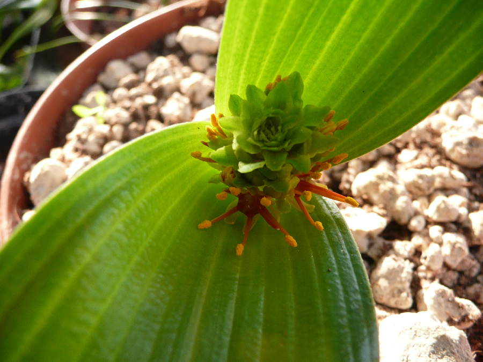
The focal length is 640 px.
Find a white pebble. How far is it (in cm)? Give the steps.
Pixel: (393, 282)
Edge pixels: (389, 255), (395, 307)
Size in the image = sqrt((395 - 389)**2 + (307 - 255)**2) = 52 px
Actual size ~ 1.5 cm
Depth = focal length * actual size / size in the image = 640 * 1.5 / 52 = 18.5 cm
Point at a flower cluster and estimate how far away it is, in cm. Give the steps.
Pixel: (271, 154)
Edge pixels: (241, 253), (295, 72)
Size in the image = sqrt((295 - 241)**2 + (253 - 72)**2) = 189 px
Actual size ~ 4.3 cm
Depth = focal length * actual size / size in the image = 640 * 4.3 / 189 = 14.6 cm
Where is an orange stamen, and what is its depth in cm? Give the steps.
Pixel: (320, 191)
Edge pixels: (298, 184), (348, 202)
Size in the image = sqrt((348 - 298)**2 + (202 - 184)**2) = 53 px
Actual size ~ 1.3 cm
Depth = focal length * actual size / size in the image = 640 * 1.3 / 53 = 15.7 cm
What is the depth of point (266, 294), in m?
0.146
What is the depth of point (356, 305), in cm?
14.6
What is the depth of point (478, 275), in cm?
19.4
